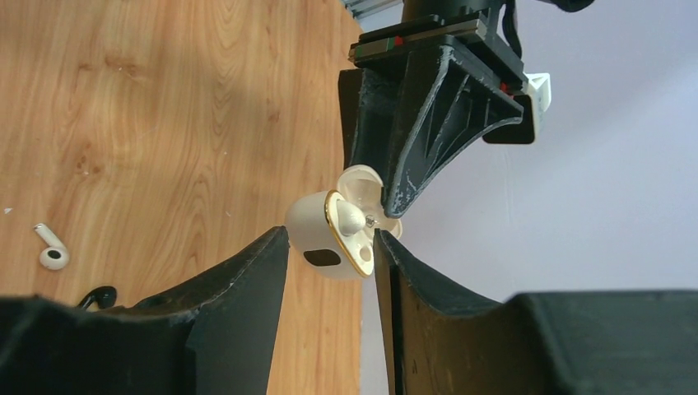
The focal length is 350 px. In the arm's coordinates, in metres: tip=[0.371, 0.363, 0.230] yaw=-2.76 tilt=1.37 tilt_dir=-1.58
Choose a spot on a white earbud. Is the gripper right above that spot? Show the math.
White earbud: at (54, 257)
Going straight down, the gripper lands at: (76, 258)
Gap right in the picture ~ -0.014 m
Gap up in the picture ~ 0.000 m
Picture right, in the arm's axes = (cos(yaw), sin(yaw)) = (cos(-2.76), sin(-2.76)) = (-0.928, -0.372)
Picture up, in the arm's axes = (-sin(yaw), cos(yaw)) = (0.372, -0.928)
Move = gap right * picture right + gap up * picture up = -0.014 * (-0.928, -0.372) + 0.000 * (0.372, -0.928) = (0.013, 0.005) m
Target = tip + move = (0.371, 0.363) + (0.013, 0.005) = (0.384, 0.368) m
Length of the move = sqrt(0.013**2 + 0.005**2) = 0.014 m
Lined up (within 0.02 m)? 0.014 < 0.02, so yes
